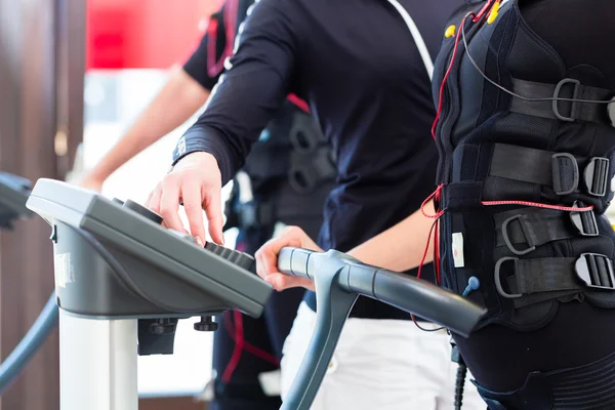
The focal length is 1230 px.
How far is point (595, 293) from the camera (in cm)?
185.6
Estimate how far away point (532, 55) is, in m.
1.859
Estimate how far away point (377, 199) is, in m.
2.516
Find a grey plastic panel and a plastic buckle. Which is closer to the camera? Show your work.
Grey plastic panel: pixel (150, 247), depth: about 152.6 cm
Plastic buckle: pixel (561, 178), depth: about 186.4 cm
Depths: 152.6 < 186.4
Closer to the camera: grey plastic panel
